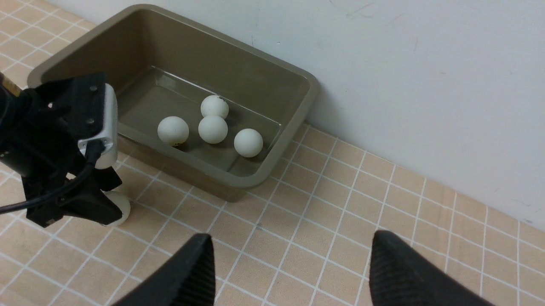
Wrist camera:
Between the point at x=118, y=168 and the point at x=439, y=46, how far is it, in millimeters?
~424 mm
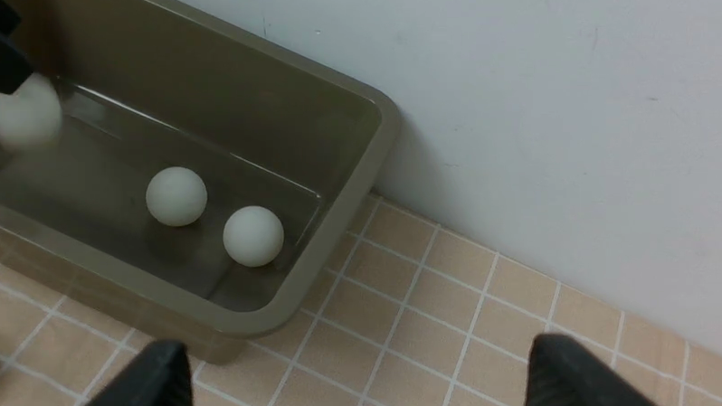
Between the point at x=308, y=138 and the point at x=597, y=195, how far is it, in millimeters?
~205 mm
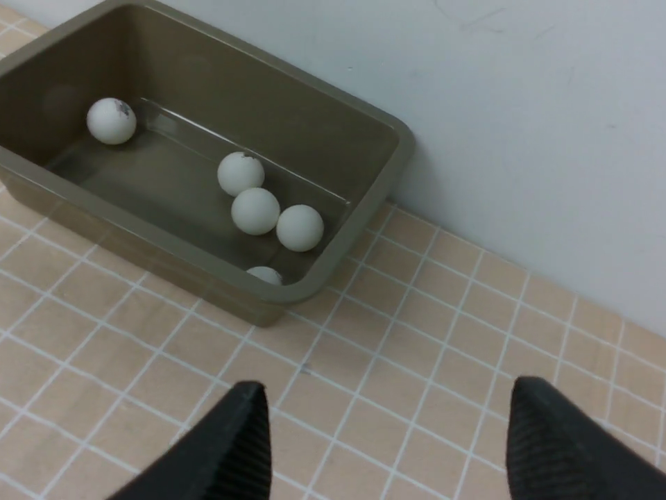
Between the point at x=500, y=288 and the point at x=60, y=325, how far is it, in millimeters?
~366 mm
